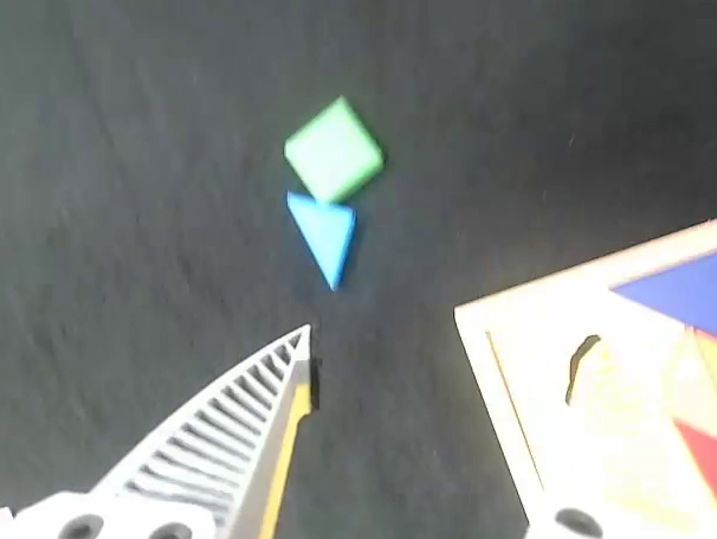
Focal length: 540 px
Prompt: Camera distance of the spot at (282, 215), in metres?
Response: 0.264 metres

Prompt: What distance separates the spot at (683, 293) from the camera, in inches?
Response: 8.6 inches

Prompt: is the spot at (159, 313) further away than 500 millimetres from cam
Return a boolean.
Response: false

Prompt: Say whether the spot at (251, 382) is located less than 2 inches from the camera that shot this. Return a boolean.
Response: false

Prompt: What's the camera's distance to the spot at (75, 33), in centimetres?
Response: 29.0 centimetres

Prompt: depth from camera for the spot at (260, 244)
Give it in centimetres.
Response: 26.4 centimetres

